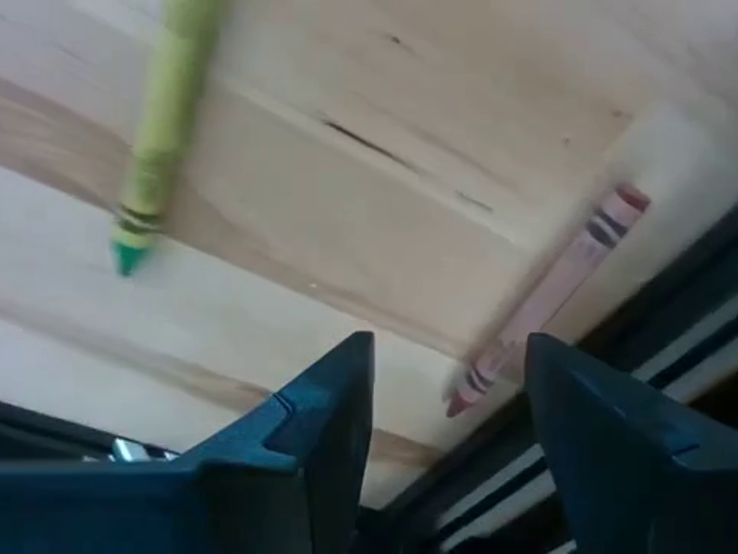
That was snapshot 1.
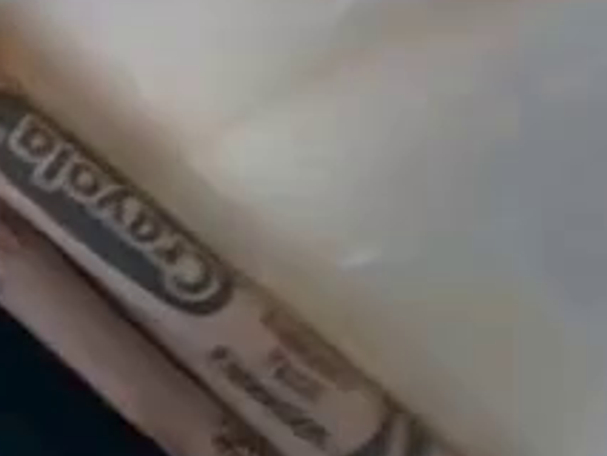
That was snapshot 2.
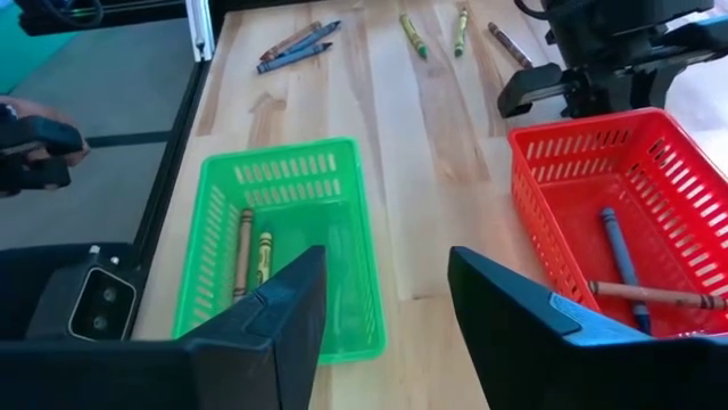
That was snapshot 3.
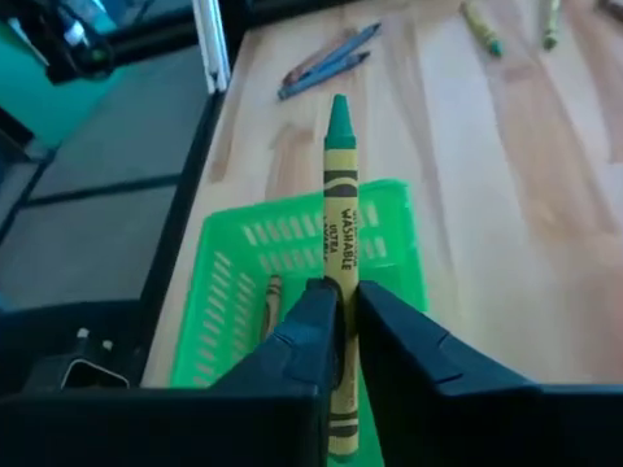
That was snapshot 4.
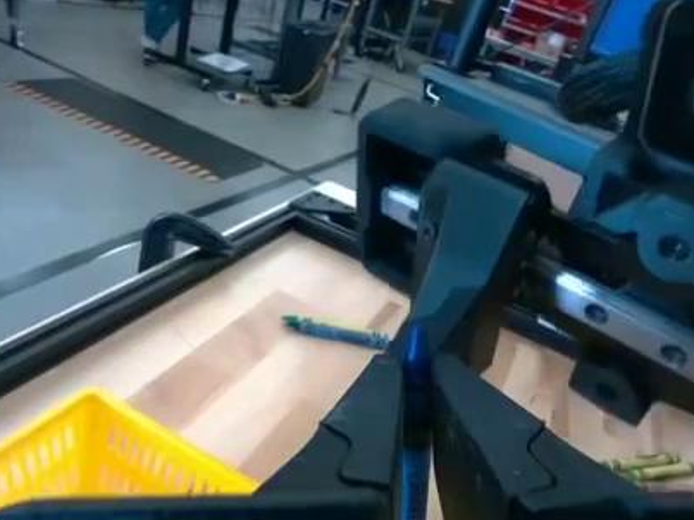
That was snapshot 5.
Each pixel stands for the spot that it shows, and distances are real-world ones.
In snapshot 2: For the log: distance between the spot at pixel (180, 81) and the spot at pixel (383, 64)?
2 cm
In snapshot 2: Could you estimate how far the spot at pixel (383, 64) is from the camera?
8 cm
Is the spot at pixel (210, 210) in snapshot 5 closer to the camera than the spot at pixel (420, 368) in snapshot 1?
no
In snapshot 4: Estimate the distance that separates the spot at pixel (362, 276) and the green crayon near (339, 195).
14 cm
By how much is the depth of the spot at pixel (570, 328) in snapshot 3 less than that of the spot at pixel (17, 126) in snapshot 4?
212 cm
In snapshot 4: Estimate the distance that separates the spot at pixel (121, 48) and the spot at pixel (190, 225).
34 cm
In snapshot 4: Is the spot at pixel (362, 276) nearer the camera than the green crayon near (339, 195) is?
no
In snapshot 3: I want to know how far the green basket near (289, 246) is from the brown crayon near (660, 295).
24 cm
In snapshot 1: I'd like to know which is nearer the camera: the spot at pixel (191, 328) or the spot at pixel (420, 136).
the spot at pixel (420, 136)
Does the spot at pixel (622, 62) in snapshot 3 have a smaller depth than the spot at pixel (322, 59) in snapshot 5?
yes
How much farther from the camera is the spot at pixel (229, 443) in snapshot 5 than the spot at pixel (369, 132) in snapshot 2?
26 cm
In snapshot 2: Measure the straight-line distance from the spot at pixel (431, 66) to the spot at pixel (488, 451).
5 cm
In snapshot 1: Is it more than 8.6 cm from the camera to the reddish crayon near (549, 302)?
yes
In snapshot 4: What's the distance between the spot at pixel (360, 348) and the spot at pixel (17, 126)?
266 cm
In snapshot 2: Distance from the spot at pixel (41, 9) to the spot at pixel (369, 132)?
3 cm
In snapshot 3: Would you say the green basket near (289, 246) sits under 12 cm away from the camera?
no
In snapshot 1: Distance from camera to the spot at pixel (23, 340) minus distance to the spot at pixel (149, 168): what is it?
5 cm
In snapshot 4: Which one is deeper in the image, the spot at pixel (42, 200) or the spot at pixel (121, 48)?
the spot at pixel (42, 200)
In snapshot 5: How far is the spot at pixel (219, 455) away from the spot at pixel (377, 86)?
501 cm
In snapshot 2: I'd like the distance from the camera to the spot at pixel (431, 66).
8 cm
